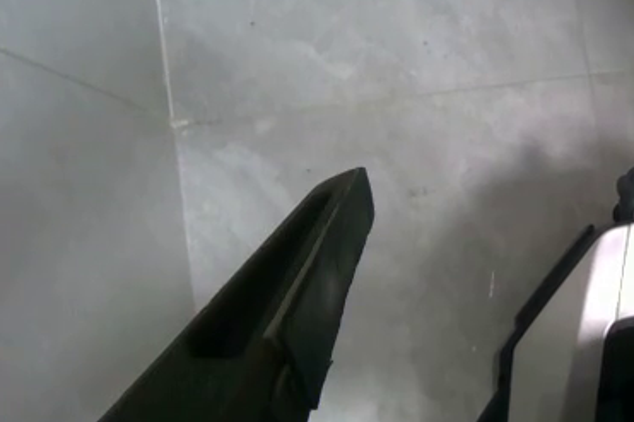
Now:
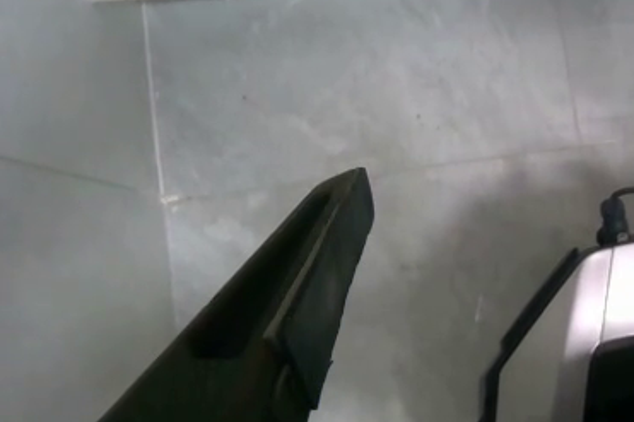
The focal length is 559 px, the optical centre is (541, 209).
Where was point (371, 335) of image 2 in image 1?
[380, 260]
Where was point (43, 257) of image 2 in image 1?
[55, 159]
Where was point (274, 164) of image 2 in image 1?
[282, 90]
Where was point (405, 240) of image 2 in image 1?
[413, 166]
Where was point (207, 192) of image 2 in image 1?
[217, 117]
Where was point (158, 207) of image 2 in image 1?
[168, 131]
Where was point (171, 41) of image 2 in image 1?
out of view
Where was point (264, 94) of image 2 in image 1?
[271, 20]
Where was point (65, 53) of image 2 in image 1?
out of view
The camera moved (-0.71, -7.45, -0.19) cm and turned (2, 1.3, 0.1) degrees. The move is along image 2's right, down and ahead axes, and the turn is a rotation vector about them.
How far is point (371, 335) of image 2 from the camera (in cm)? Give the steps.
Same point in image 1: (380, 260)
Lens distortion: small
Corrected for the turn = (380, 260) rotated by (-2, -1.3, -0.1) degrees = (366, 280)
Parallax in y = 280 - 335 = -55 px
Pixels from centre = 280 - 209 = 71 px
Depth = (focal length × move down - pixels from centre × move ahead) / parallax = (559 × (-7.45) - 71 × (-0.19)) / (-55) = (-4164.55 - (-13.49)) / (-55) = -4151.06 / (-55) = 75.5 cm
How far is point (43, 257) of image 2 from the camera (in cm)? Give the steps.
Same point in image 1: (55, 159)
Lens distortion: too large to triangulate
Depth by eye ≈ 52.8 cm
